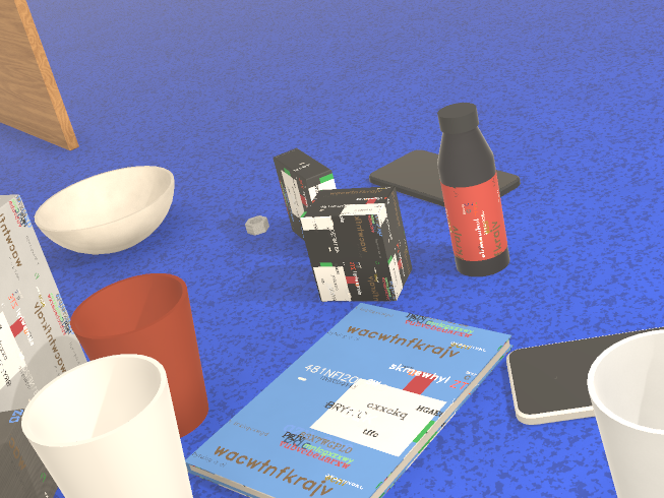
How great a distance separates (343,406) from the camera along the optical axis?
2.145 feet

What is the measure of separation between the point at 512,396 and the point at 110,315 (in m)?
0.285

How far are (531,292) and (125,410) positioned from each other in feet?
1.058

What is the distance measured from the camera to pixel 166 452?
54.2 cm

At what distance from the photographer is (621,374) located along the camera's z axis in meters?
0.491

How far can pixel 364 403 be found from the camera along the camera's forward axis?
0.651 m

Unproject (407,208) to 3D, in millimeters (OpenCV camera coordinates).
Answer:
(71, -38, 915)

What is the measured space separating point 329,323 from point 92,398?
0.234 meters

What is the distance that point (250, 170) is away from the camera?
1.087 m

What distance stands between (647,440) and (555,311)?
0.937 feet

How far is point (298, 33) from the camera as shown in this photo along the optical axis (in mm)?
1560

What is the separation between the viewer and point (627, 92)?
104.6 cm

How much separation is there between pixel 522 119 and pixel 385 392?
0.486 m

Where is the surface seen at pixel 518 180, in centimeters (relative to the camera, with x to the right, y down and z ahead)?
(17.3, -6.4, 90.1)

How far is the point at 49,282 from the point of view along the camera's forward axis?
2.330 feet

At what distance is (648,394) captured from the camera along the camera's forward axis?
500mm

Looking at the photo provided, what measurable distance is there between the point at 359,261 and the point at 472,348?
0.426 ft

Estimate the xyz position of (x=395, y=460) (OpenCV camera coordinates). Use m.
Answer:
(0.038, 0.129, 0.594)
